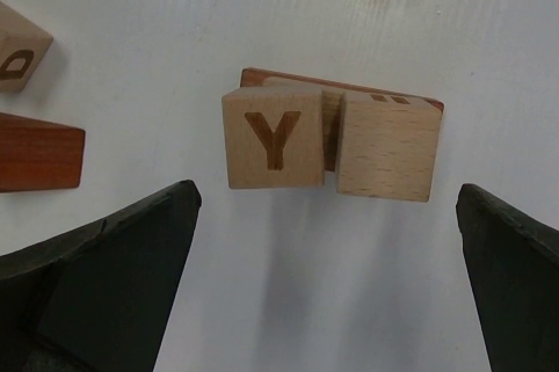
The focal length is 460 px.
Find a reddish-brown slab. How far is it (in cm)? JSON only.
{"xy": [12, 153], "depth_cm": 19.4}
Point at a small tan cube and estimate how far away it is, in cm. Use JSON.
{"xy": [271, 122], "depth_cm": 13.9}
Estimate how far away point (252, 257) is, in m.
0.226
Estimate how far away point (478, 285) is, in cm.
12.6
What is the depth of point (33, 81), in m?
0.207
